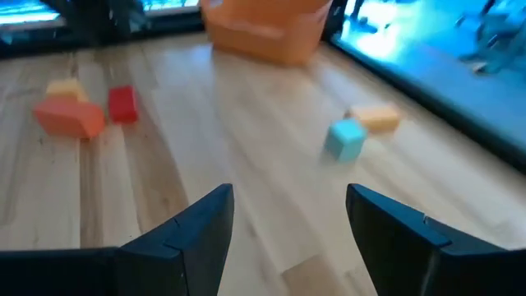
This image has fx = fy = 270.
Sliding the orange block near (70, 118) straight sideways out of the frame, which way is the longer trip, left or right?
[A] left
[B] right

B

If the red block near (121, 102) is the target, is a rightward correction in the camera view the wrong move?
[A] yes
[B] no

A

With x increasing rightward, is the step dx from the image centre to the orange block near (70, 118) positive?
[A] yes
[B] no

B

